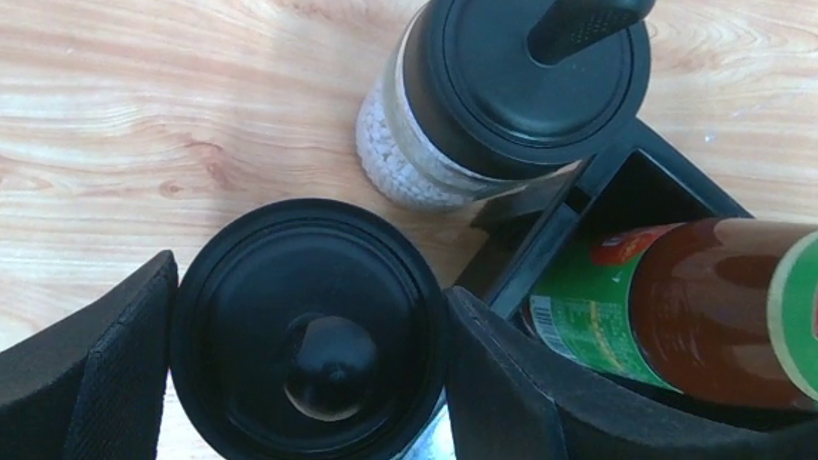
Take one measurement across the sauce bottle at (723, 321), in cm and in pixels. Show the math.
Real span ≈ 4.9 cm
Edge pixels: (720, 401), (728, 218)
Span in pixels = sqrt((728 - 720)^2 + (401 - 218)^2) = 183 px
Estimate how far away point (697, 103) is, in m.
0.284
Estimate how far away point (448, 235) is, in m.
0.264
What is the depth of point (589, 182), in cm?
18.8
